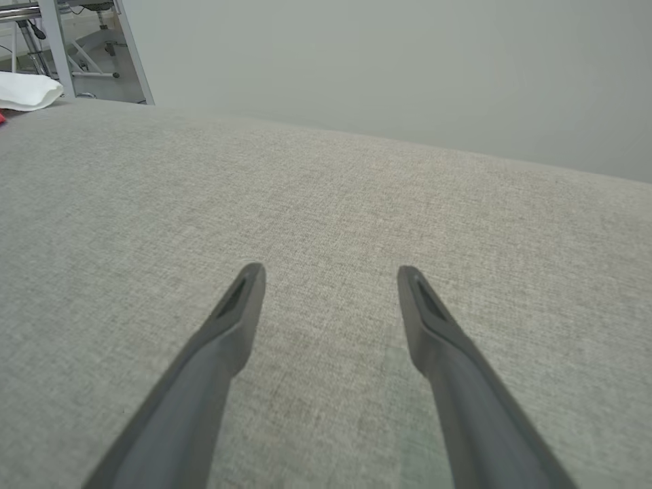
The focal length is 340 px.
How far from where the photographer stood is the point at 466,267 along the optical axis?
0.479ft

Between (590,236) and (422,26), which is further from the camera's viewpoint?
(422,26)

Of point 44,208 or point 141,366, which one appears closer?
point 141,366

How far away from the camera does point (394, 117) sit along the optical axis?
487mm

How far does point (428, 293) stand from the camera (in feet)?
0.302

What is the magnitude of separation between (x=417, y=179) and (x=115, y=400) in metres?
0.189

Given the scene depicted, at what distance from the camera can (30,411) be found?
100 mm

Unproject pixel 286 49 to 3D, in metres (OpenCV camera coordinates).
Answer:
(-0.059, -0.298, 0.503)

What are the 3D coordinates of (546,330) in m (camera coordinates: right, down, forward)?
(0.080, 0.031, 0.121)

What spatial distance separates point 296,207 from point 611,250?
0.156 m

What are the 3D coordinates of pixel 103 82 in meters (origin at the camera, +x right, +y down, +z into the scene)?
(-1.273, -0.929, 1.841)

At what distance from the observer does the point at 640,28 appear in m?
0.314

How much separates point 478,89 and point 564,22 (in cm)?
10.3

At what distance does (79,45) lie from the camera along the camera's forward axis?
2.027m

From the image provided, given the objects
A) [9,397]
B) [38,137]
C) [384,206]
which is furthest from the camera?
[38,137]

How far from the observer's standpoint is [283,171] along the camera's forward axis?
0.218m

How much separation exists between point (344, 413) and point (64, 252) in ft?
0.497

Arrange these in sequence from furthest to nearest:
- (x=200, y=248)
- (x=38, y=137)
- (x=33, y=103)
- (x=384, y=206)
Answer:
(x=33, y=103), (x=38, y=137), (x=384, y=206), (x=200, y=248)

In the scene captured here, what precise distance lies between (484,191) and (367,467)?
0.168 metres

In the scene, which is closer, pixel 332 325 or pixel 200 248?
pixel 332 325

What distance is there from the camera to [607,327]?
122mm

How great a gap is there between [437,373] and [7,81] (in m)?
0.520

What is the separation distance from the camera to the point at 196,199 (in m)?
0.191
